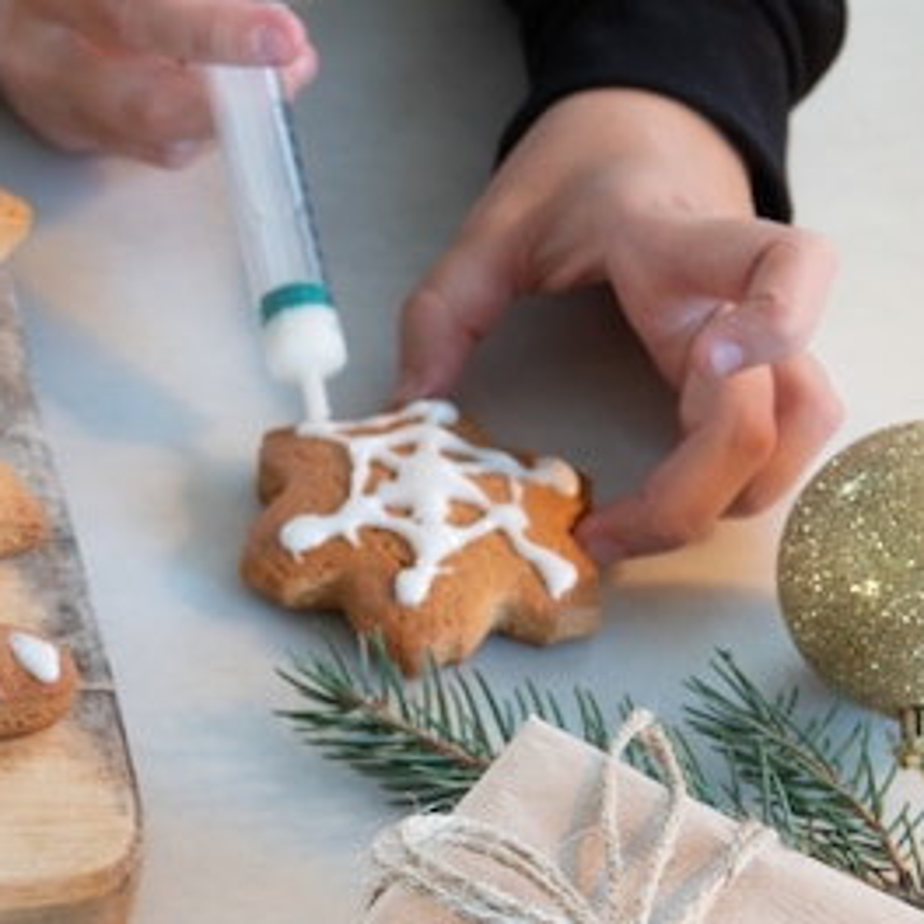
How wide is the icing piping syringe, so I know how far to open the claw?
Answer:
Approximately 1.6 cm
